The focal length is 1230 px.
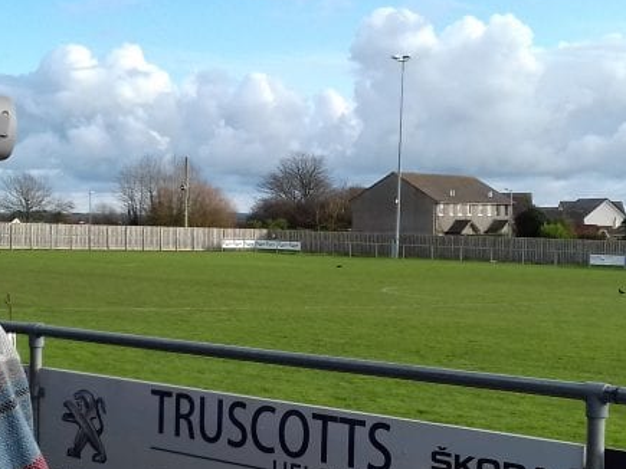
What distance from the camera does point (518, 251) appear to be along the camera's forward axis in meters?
78.5

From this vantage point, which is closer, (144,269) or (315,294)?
(315,294)

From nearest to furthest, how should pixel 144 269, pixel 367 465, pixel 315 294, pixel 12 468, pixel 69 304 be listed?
pixel 12 468, pixel 367 465, pixel 69 304, pixel 315 294, pixel 144 269

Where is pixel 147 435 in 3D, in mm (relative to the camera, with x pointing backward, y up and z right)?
(-4564, -752, -619)

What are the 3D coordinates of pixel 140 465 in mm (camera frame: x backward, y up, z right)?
(-4602, -873, -652)

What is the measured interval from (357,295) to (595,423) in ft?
99.4

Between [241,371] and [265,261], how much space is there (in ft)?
161

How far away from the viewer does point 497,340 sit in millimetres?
21292

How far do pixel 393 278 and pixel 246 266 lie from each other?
10.1m

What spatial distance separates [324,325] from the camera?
75.9ft

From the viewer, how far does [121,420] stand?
4.68 metres

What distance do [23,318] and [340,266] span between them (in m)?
36.6

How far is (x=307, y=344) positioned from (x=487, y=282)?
25596 millimetres

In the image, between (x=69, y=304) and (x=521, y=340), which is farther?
(x=69, y=304)

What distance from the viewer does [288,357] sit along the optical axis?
4.30m

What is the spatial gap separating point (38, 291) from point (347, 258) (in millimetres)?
45915

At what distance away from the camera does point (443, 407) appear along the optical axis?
42.3 ft

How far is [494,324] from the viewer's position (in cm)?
2476

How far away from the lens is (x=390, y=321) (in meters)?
24.8

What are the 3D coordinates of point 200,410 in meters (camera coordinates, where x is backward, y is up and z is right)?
(-4.40, -0.63, -0.40)

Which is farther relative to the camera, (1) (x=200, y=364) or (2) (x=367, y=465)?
(1) (x=200, y=364)

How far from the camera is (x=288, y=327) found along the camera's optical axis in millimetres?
22477

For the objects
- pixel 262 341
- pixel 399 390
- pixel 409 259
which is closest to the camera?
pixel 399 390
